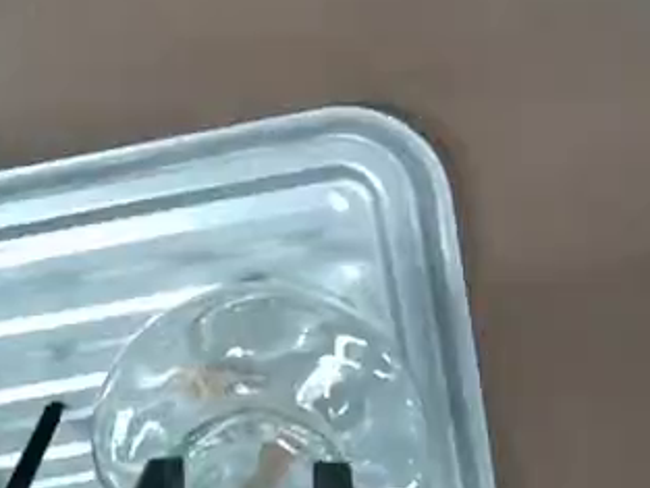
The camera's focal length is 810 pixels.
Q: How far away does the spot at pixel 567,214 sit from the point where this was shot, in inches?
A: 8.7 in
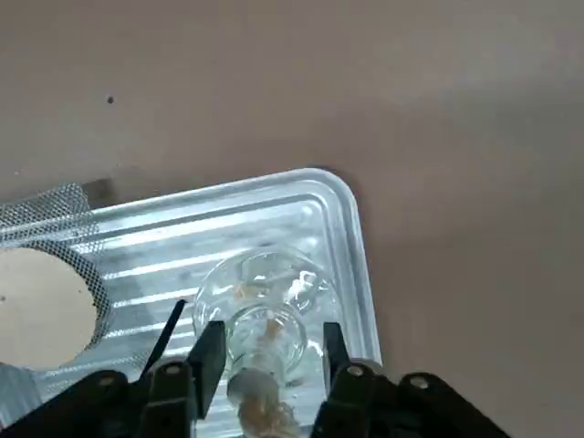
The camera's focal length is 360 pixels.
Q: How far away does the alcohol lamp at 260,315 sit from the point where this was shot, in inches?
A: 6.8 in
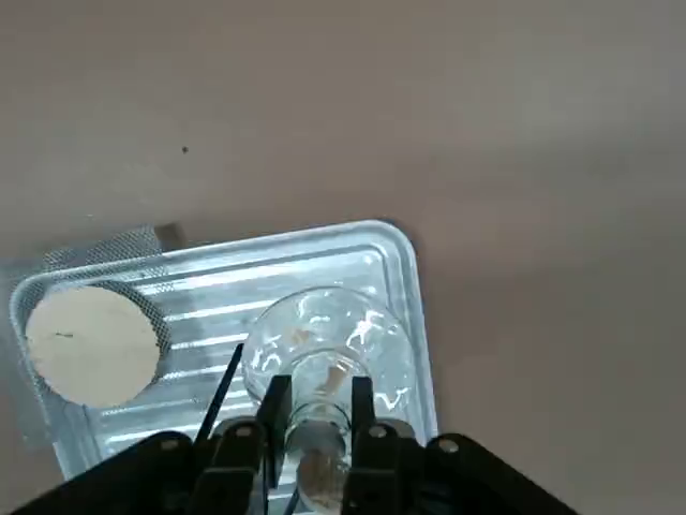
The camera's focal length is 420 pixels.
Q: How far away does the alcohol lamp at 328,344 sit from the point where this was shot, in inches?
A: 7.0 in
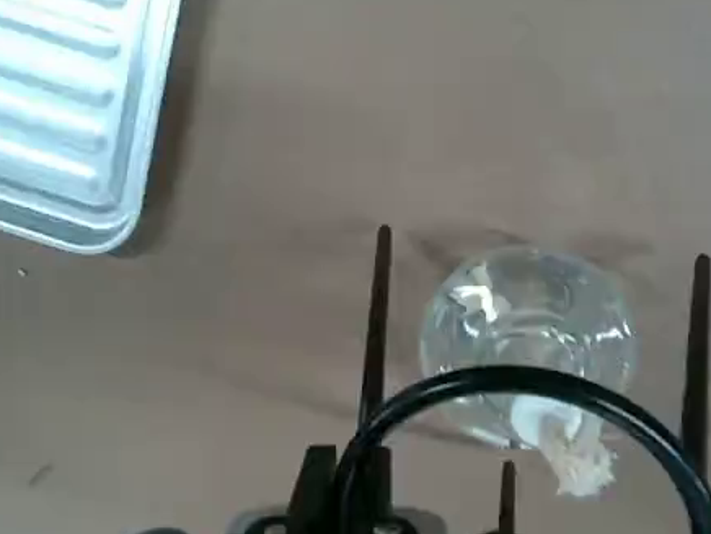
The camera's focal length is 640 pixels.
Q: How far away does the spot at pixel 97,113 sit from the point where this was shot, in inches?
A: 10.8 in
